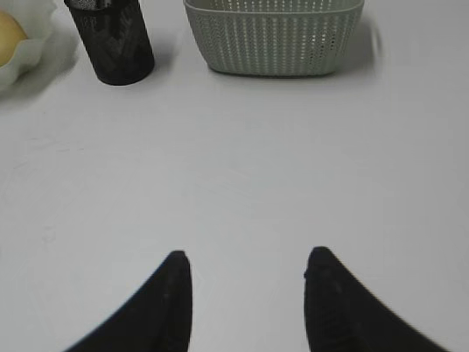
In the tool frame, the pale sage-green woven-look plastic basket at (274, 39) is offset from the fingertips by 1.3 inches to the right, 1.3 inches up and 14.9 inches forward.
